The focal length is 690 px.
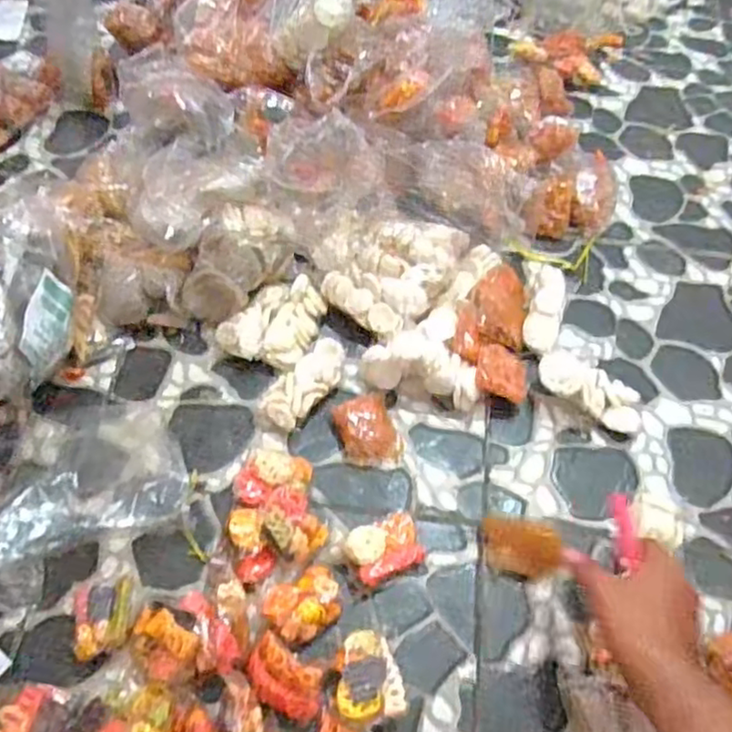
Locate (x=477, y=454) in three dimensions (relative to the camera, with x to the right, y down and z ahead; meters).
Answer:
(0.117, 0.093, 0.720)

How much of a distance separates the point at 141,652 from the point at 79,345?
339 millimetres

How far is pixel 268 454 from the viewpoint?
0.673m

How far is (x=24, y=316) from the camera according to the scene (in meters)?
0.626

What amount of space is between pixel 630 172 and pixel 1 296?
810 mm

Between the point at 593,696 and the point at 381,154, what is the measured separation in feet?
1.889

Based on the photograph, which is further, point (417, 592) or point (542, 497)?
point (542, 497)

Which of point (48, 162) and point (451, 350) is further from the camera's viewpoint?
point (48, 162)

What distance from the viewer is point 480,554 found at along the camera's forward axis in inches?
25.98

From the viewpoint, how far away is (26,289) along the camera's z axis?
635mm

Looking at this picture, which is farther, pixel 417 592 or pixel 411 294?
pixel 411 294

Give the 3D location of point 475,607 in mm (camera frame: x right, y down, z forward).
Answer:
(102, 225, 638)

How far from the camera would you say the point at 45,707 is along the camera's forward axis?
551mm

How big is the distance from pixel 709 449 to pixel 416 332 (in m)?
0.343

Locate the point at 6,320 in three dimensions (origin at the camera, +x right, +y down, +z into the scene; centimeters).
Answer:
(-31.9, -4.1, 60.9)

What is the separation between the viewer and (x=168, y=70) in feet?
2.432

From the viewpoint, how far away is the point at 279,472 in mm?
663

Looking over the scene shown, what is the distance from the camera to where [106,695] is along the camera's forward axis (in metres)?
0.558

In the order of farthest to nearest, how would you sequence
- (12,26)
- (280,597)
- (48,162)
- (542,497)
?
(12,26)
(48,162)
(542,497)
(280,597)

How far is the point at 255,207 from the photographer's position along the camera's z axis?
793 mm

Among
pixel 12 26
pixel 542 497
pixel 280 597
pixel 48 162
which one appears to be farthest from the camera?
pixel 12 26

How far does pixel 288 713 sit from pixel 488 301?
0.465m

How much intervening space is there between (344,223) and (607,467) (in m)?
0.392
